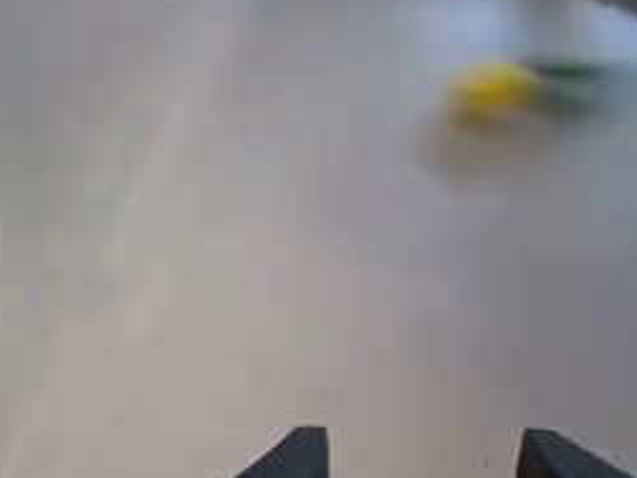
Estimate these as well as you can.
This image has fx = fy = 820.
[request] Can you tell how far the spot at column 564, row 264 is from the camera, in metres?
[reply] 0.492 metres
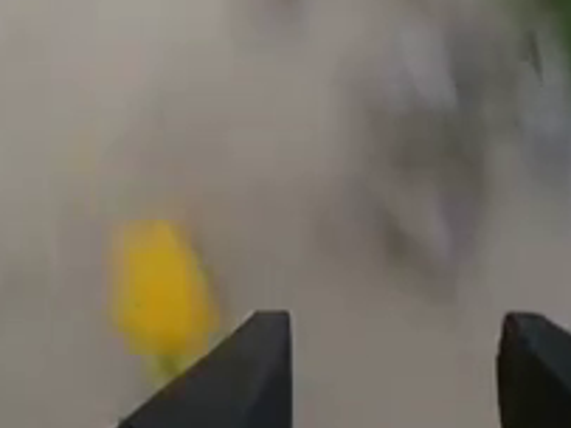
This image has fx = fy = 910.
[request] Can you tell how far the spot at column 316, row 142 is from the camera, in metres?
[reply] 0.340 metres
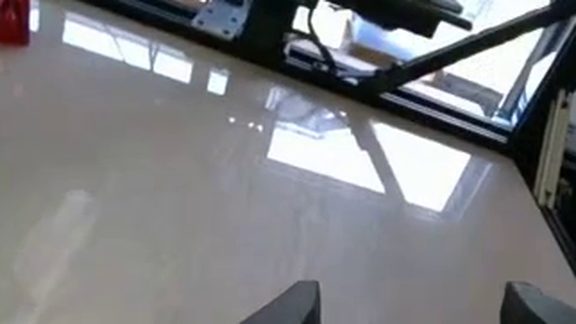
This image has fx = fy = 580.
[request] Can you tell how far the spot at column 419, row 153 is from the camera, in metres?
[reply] 0.669 metres
